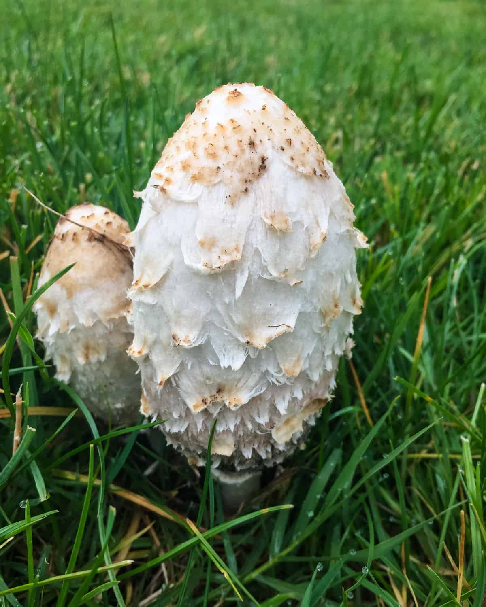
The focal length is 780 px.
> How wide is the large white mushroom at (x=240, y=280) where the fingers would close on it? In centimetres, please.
About 5.4 cm
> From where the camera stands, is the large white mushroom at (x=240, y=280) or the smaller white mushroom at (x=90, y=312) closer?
The large white mushroom
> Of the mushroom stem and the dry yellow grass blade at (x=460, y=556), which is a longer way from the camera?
The mushroom stem
